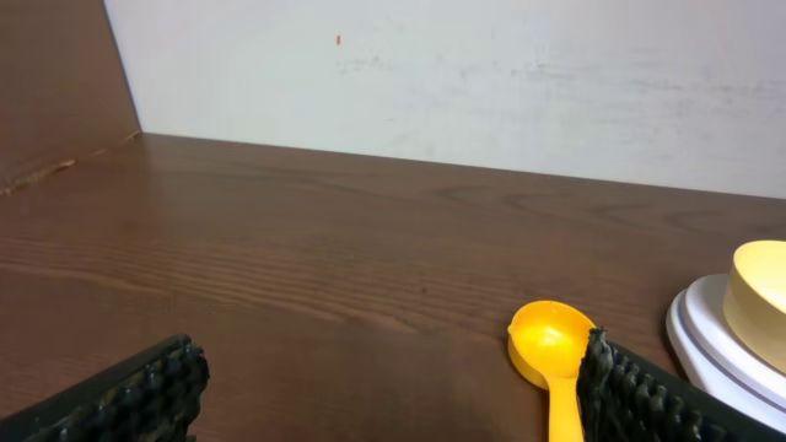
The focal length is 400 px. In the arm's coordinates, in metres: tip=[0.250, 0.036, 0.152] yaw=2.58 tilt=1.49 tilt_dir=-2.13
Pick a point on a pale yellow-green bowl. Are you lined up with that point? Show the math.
Pale yellow-green bowl: at (762, 298)
Spot straight below the gripper: below the image
Offset right in the image ≈ 0.231 m
Offset up in the image ≈ 0.123 m
Image right, in the arm's axes = (cos(yaw), sin(yaw)) = (cos(2.58), sin(2.58)) = (-0.846, 0.533)
Image up, in the arm's axes = (-sin(yaw), cos(yaw)) = (-0.533, -0.846)
Move = offset right × image right + offset up × image up = 0.231 × (-0.846, 0.533) + 0.123 × (-0.533, -0.846) = (-0.261, 0.019) m
Target = tip + move = (0.250, 0.036) + (-0.261, 0.019) = (-0.011, 0.055) m
Distance to move = √((-0.261)² + 0.019²) = 0.262 m
Lined up (within 0.02 m)? 0.262 ≥ 0.02, so no
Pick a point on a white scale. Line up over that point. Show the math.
White scale: at (694, 339)
Spot straight below the gripper: below the image
Offset right in the image ≈ 0.225 m
Offset up in the image ≈ 0.140 m
Image right, in the arm's axes = (cos(yaw), sin(yaw)) = (cos(2.58), sin(2.58)) = (-0.846, 0.533)
Image up, in the arm's axes = (-sin(yaw), cos(yaw)) = (-0.533, -0.846)
Move = offset right × image right + offset up × image up = 0.225 × (-0.846, 0.533) + 0.140 × (-0.533, -0.846) = (-0.265, 0.001) m
Target = tip + move = (0.250, 0.036) + (-0.265, 0.001) = (-0.015, 0.037) m
Distance to move = √((-0.265)² + 0.001²) = 0.265 m
Lined up before the move (within 0.02 m)? 0.265 ≥ 0.02, so no
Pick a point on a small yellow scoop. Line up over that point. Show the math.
Small yellow scoop: at (550, 349)
Spot straight below the gripper: below the image
Offset right in the image ≈ 0.127 m
Offset up in the image ≈ 0.150 m
Image right, in the arm's axes = (cos(yaw), sin(yaw)) = (cos(2.58), sin(2.58)) = (-0.846, 0.533)
Image up, in the arm's axes = (-sin(yaw), cos(yaw)) = (-0.533, -0.846)
Move = offset right × image right + offset up × image up = 0.127 × (-0.846, 0.533) + 0.150 × (-0.533, -0.846) = (-0.187, -0.059) m
Target = tip + move = (0.250, 0.036) + (-0.187, -0.059) = (0.063, -0.023) m
Distance to move = √((-0.187)² + (-0.059)²) = 0.196 m
Lined up before the move (within 0.02 m)? 0.196 ≥ 0.02, so no
